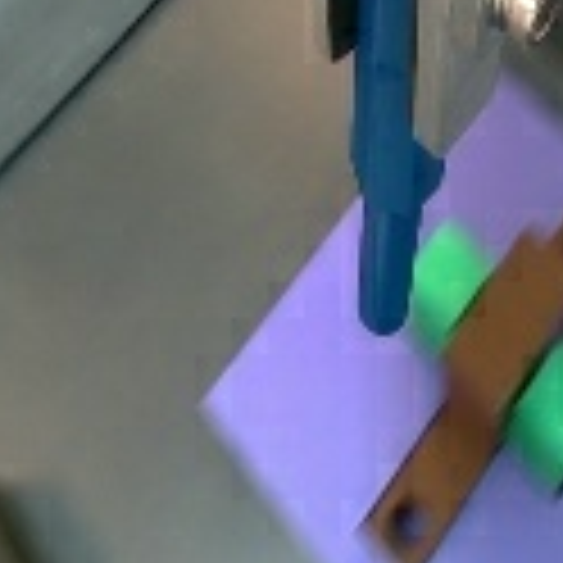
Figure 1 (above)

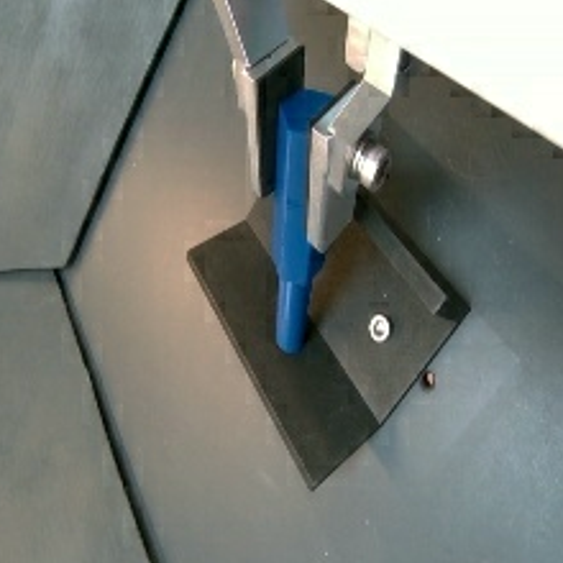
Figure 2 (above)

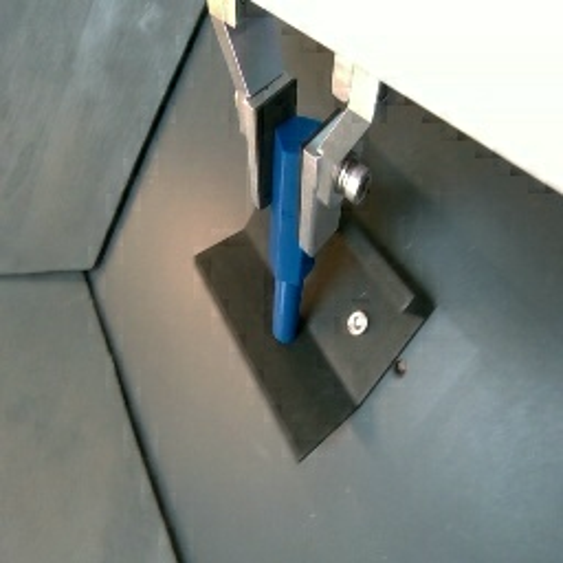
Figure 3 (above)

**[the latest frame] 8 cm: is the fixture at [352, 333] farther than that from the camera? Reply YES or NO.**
YES

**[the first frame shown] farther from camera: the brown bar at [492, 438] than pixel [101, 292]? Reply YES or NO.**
NO

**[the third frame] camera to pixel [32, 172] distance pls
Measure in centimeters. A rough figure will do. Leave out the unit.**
34

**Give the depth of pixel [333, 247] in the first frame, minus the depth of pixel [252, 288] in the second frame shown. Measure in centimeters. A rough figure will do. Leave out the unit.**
19

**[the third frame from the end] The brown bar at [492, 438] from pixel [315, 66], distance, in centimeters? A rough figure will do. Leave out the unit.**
26

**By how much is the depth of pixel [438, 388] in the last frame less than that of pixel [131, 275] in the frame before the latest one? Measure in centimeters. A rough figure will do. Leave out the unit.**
15

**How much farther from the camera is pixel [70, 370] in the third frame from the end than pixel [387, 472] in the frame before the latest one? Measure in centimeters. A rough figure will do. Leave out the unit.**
29

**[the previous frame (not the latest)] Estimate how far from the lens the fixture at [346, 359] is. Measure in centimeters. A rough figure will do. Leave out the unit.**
20

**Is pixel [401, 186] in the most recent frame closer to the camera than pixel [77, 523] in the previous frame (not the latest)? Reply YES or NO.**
YES

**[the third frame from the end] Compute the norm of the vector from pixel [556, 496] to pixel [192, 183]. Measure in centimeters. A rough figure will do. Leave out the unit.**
29

